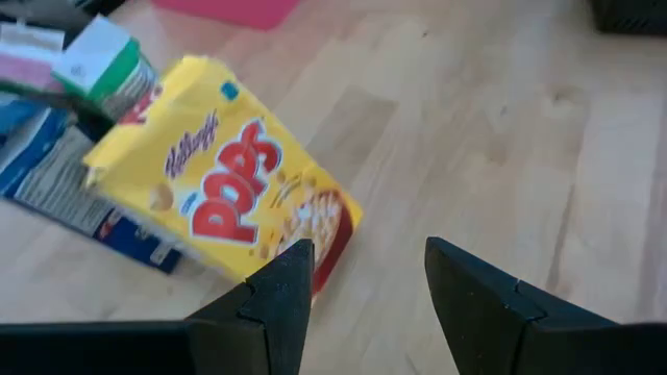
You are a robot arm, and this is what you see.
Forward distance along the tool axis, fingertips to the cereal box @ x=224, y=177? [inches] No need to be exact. 2 inches
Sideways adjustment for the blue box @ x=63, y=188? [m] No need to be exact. 0.14 meters to the left
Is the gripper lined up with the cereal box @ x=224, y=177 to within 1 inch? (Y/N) N
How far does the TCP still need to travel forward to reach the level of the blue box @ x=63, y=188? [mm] 52 millimeters
